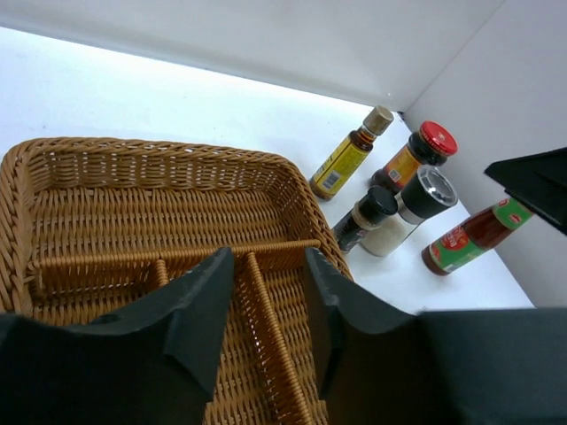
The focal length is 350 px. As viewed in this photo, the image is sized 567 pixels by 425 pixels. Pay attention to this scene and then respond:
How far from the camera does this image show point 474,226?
47.2cm

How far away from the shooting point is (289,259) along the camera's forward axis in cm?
37.4

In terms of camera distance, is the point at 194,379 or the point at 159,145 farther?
the point at 159,145

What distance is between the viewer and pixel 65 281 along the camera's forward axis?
25.9 centimetres

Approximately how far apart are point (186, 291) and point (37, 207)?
0.287 m

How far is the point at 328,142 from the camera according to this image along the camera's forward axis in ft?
2.004

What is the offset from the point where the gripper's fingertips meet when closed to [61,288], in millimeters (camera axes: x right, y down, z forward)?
(-162, 38, 115)

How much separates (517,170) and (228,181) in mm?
290

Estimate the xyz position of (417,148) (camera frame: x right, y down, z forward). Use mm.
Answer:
(208, -102, 508)

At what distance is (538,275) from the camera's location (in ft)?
2.138

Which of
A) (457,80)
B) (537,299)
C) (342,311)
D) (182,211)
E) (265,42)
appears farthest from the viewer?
(457,80)

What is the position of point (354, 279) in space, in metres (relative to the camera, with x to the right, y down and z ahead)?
(0.100, 0.080, 0.446)

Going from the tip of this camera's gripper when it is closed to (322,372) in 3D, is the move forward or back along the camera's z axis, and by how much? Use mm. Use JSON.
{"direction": "back", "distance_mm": 69}

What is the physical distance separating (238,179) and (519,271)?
23.92 inches

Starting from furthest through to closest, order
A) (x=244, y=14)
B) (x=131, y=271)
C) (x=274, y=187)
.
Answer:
(x=244, y=14)
(x=274, y=187)
(x=131, y=271)

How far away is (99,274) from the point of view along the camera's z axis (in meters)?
0.266

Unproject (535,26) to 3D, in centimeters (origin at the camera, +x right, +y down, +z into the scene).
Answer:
(49.2, -36.4, 65.2)

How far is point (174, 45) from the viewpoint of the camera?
549mm

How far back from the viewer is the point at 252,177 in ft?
1.387

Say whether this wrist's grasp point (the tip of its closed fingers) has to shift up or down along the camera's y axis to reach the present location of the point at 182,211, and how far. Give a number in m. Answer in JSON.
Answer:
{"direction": "up", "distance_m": 0.023}

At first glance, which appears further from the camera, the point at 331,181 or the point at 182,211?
the point at 331,181

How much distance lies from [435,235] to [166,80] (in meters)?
0.504

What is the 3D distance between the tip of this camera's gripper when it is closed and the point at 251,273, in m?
0.172

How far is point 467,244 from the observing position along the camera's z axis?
48.1cm

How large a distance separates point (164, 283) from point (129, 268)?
0.033 meters

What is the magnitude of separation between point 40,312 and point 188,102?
34.5 cm
